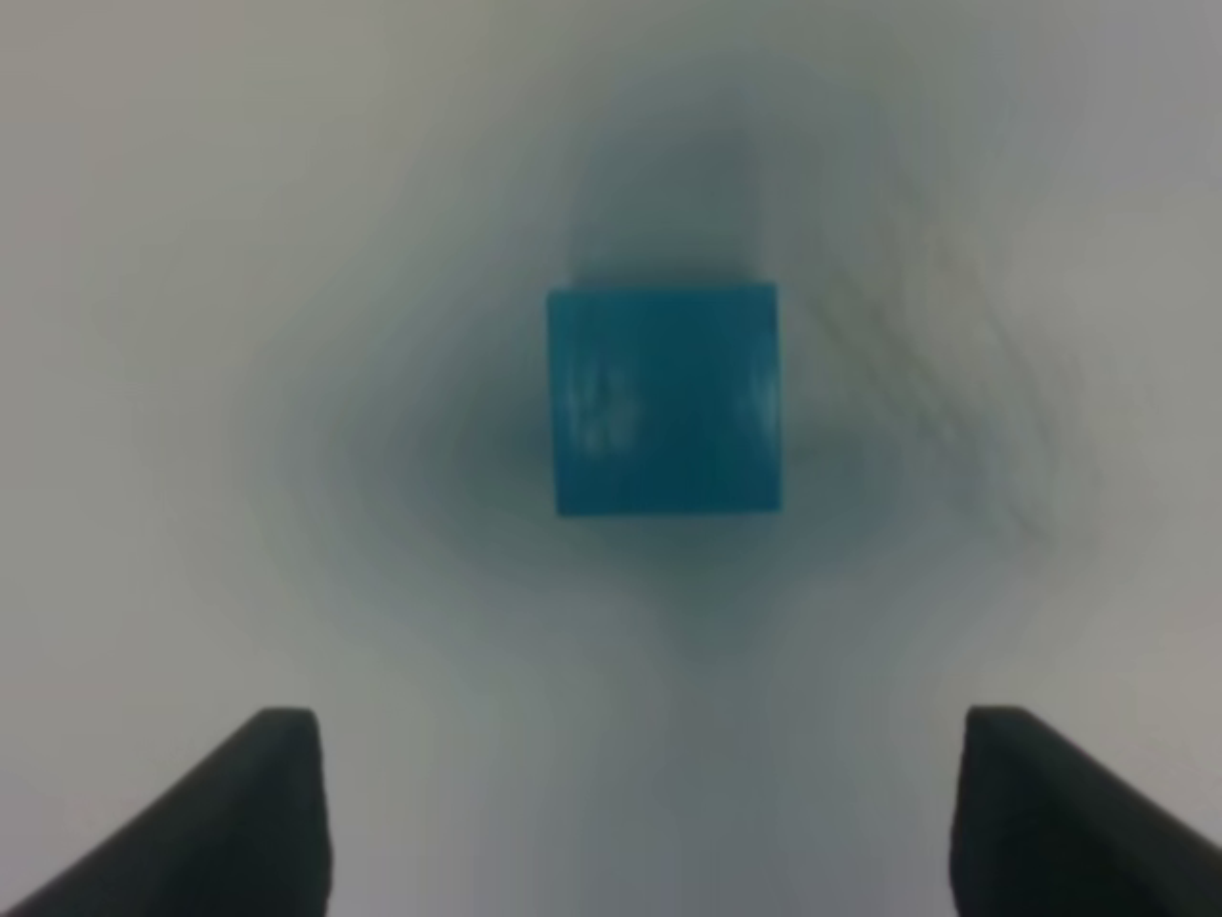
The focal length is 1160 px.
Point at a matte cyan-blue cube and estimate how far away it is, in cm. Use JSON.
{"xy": [663, 373], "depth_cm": 20.7}
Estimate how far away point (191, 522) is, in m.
0.269
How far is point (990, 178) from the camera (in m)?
0.245
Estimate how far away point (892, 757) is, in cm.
25.7
